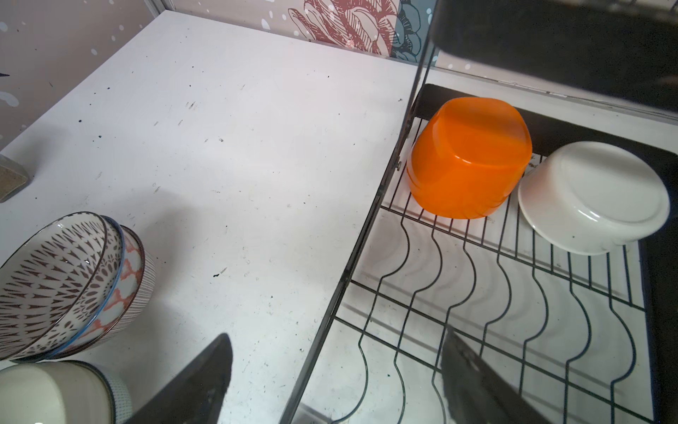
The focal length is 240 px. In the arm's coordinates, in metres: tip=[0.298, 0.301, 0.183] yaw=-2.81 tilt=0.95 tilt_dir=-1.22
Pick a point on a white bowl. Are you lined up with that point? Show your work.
White bowl: pixel (592, 196)
Where the gripper would land if lowered vertically: (340, 342)
Error right in the image ≈ 0.239 m
Error up in the image ≈ 0.112 m
Image right, in the arm's axes = (cos(yaw), sin(yaw)) = (cos(-2.81), sin(-2.81)) = (-0.946, -0.326)
Image up, in the arm's axes = (-sin(yaw), cos(yaw)) = (0.326, -0.946)
Move = error right × image right + error up × image up = 0.239 × (-0.946, -0.326) + 0.112 × (0.326, -0.946) = (-0.190, -0.184) m
Goal = tip + move = (0.298, 0.301) + (-0.190, -0.184) = (0.108, 0.117) m
Length of the move = √((-0.190)² + (-0.184)²) = 0.264 m
Lined up (within 0.02 m)? 0.264 ≥ 0.02, so no
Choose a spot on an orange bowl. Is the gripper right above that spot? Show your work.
Orange bowl: pixel (471, 151)
Where the gripper would land if lowered vertically: (340, 342)
Error right in the image ≈ 0.124 m
Error up in the image ≈ 0.146 m
Image right, in the arm's axes = (cos(yaw), sin(yaw)) = (cos(-2.81), sin(-2.81)) = (-0.946, -0.326)
Image up, in the arm's axes = (-sin(yaw), cos(yaw)) = (0.326, -0.946)
Move = error right × image right + error up × image up = 0.124 × (-0.946, -0.326) + 0.146 × (0.326, -0.946) = (-0.070, -0.179) m
Goal = tip + move = (0.298, 0.301) + (-0.070, -0.179) = (0.228, 0.122) m
Length of the move = √((-0.070)² + (-0.179)²) = 0.192 m
Lined up (within 0.02 m)? 0.192 ≥ 0.02, so no
